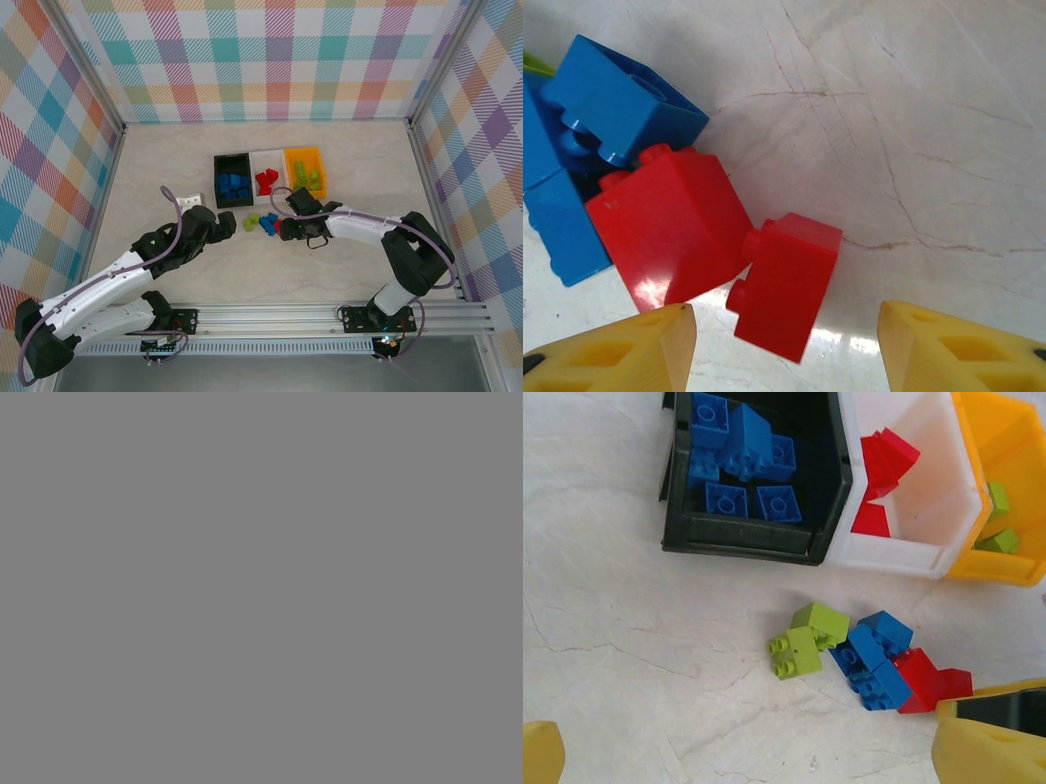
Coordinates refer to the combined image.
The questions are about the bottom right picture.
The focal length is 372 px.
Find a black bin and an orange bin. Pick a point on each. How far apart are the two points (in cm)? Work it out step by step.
Black bin: at (741, 538), depth ≈ 25.5 cm
Orange bin: at (1005, 429), depth ≈ 38.6 cm
Gap across the image ≈ 30.9 cm
Depth gap = 38.6 - 25.5 = 13.1 cm
Straight-line distance = √(gap across the image² + depth gap²) = √(30.9² + 13.1²) = 33.6 cm
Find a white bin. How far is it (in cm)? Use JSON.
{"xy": [920, 452], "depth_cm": 31.5}
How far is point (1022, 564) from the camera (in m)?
0.34
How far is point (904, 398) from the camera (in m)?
0.34
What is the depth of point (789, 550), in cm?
27.0
